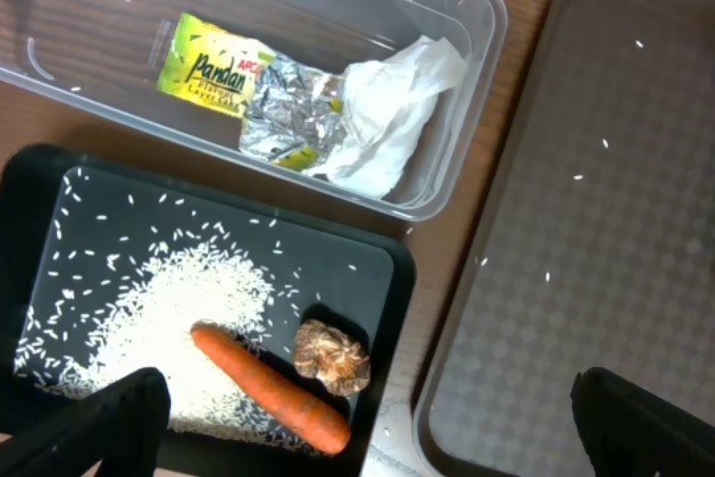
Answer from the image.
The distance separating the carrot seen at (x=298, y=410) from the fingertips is 9.0in.
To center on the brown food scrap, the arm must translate left.
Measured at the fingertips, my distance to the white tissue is 9.1in.
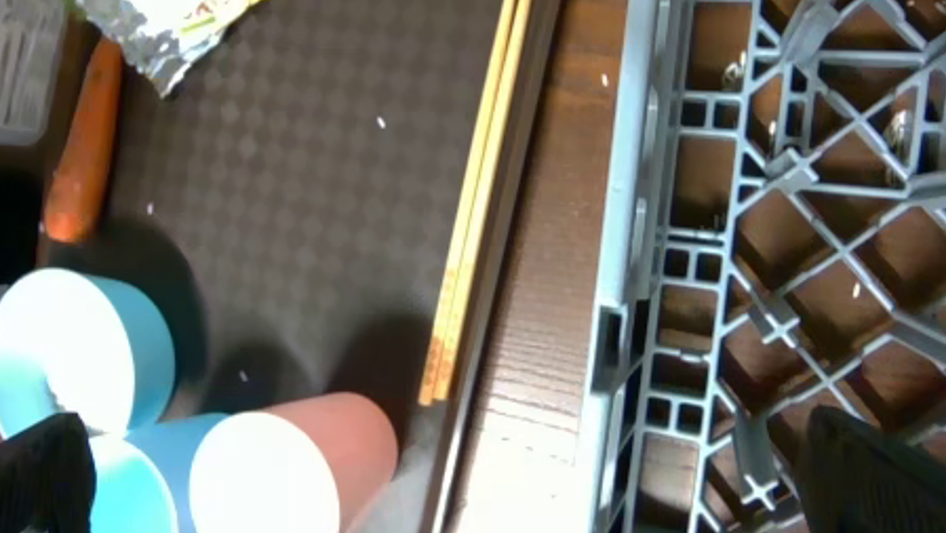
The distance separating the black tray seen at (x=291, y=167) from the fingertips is 12.4in.
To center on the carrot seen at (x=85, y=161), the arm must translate left.
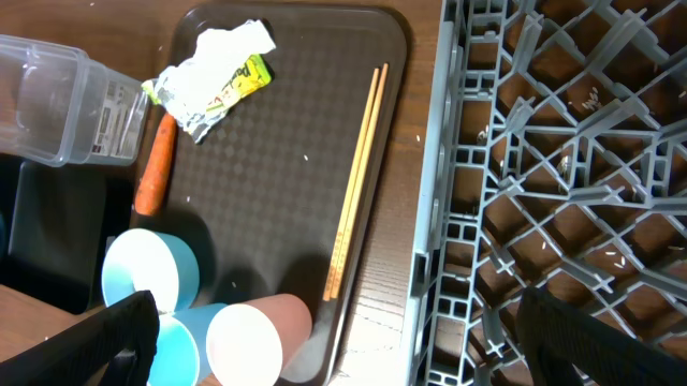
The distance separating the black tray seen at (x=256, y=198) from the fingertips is 12.4in.
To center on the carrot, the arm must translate left.
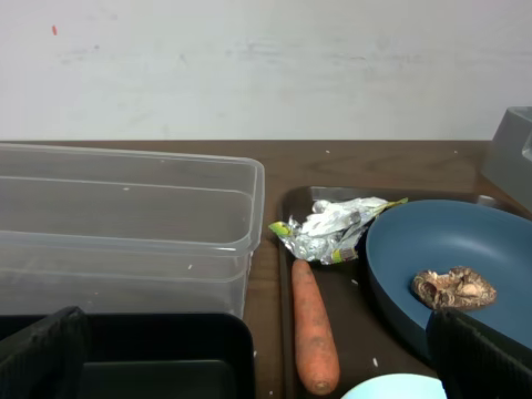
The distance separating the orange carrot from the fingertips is 6.7in.
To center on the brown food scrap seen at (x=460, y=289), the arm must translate right.
